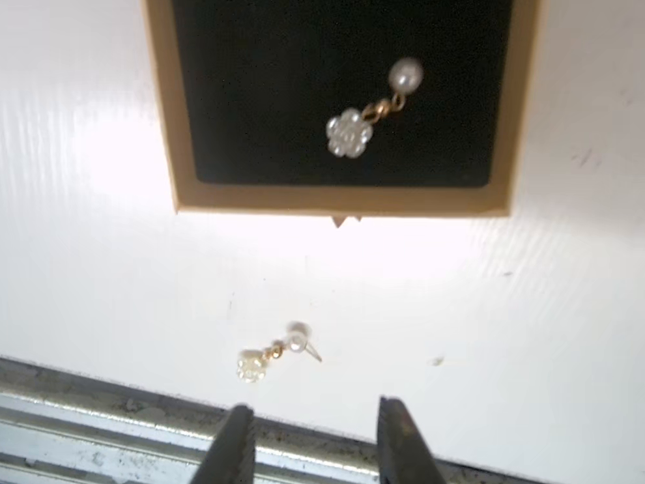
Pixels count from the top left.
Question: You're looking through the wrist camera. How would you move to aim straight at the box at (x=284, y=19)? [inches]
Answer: 0.2 left, 2.9 up

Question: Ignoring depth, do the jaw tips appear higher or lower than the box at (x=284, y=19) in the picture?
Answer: lower

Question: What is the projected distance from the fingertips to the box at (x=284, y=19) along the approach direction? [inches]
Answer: 2.4

